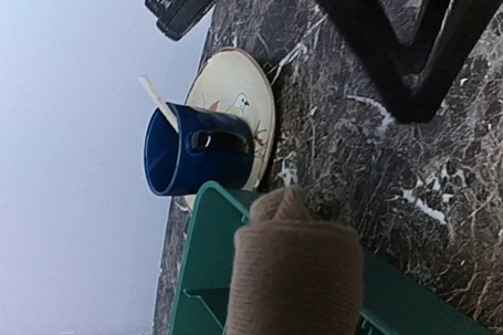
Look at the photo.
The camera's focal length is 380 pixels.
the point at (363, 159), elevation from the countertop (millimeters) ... 0
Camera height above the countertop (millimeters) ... 227
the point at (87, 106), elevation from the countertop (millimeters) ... 142
